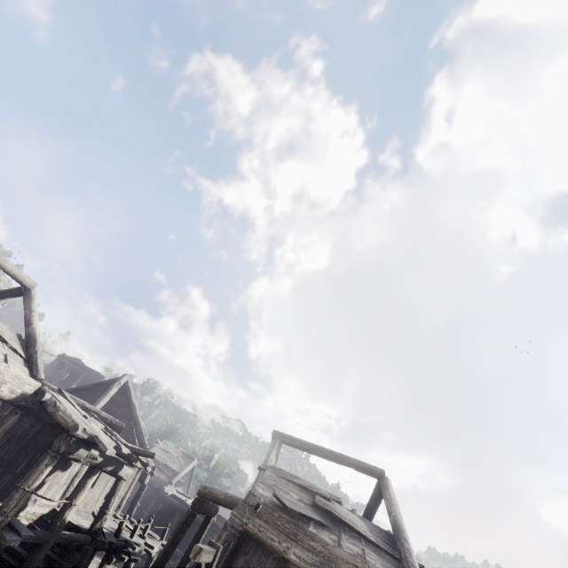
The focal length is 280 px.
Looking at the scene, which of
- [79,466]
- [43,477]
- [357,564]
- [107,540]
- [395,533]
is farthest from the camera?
[79,466]

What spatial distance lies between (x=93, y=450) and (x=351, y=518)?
346 inches

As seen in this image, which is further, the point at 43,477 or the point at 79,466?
the point at 79,466

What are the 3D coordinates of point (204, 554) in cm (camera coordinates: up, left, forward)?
(-484, 142, 509)

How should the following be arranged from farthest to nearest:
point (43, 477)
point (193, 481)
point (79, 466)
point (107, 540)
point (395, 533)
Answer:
point (193, 481)
point (79, 466)
point (107, 540)
point (395, 533)
point (43, 477)

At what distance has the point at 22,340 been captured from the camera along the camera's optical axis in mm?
10734

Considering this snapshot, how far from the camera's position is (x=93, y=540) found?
1044 cm

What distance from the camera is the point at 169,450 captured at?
3092 cm

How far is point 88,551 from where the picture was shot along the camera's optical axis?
1032 centimetres

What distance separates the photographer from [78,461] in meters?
9.24

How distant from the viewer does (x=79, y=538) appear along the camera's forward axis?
991cm

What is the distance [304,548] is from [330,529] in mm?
1108

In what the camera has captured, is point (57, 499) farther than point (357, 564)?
Yes

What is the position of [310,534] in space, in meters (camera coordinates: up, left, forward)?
(-6.66, -0.70, 7.54)

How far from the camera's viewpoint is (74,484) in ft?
38.9

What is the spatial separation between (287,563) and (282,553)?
23cm

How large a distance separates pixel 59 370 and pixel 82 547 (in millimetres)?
29261

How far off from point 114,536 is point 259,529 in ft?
29.2

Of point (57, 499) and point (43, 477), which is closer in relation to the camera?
point (43, 477)

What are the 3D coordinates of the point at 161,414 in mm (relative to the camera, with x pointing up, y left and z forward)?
(-36155, 33704, 78438)

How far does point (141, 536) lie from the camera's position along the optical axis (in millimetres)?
14125

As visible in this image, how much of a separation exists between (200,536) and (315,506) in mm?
9612

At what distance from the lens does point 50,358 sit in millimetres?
50312
